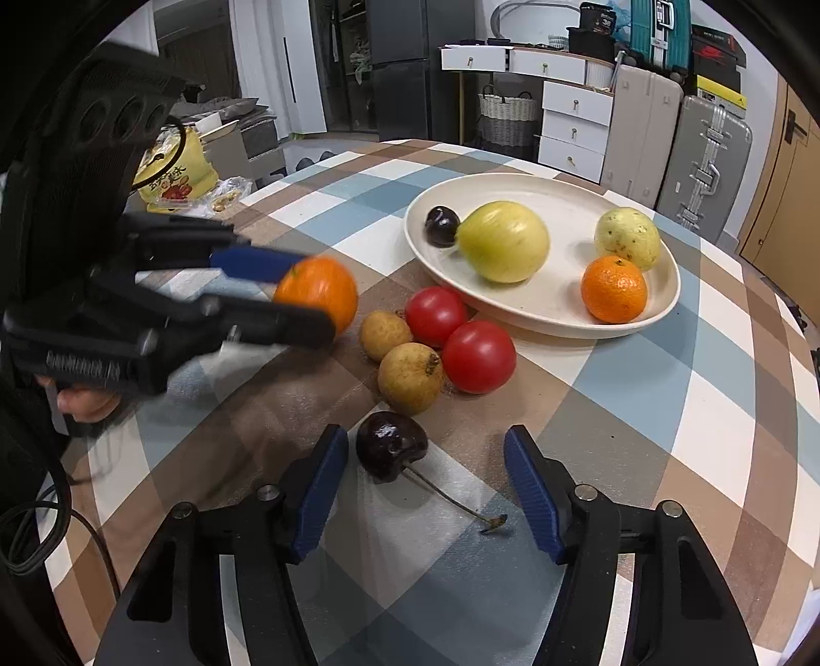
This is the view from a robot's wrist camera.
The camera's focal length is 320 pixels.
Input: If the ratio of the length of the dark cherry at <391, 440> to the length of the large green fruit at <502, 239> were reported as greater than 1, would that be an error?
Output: yes
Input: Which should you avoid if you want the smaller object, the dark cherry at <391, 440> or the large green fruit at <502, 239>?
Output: the large green fruit
